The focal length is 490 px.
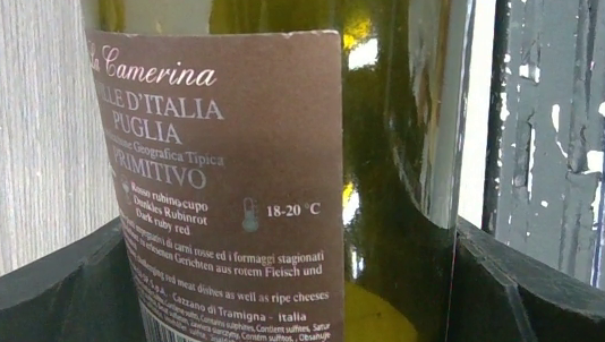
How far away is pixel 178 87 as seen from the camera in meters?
0.072

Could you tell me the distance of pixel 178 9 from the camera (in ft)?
0.227

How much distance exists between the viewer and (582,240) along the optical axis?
27.7 centimetres

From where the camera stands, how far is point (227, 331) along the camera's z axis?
0.085 metres

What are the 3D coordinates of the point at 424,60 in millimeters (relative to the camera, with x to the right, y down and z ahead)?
(20, -18, 79)

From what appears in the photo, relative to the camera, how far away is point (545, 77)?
0.266 metres

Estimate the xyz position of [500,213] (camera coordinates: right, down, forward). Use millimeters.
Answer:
(112, 24, 277)

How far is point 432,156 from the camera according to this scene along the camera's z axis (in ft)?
0.287

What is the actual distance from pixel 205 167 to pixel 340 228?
0.024m

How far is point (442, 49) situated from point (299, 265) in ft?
0.143

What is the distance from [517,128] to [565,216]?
58 millimetres

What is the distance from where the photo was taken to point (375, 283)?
8.6 centimetres

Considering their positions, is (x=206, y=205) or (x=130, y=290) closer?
(x=206, y=205)

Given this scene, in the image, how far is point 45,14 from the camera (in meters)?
0.261

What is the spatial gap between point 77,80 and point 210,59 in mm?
228

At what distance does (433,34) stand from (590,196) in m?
0.242

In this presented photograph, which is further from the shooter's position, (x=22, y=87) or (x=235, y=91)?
(x=22, y=87)

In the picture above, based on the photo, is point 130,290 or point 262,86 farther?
point 130,290

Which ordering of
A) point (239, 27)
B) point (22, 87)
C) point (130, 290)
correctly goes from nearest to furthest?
point (239, 27), point (130, 290), point (22, 87)

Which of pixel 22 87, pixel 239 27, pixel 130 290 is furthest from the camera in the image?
pixel 22 87

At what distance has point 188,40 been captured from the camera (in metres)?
0.069

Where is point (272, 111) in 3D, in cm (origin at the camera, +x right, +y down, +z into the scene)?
(-0.4, -0.9, 7.2)

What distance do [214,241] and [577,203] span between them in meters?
0.258
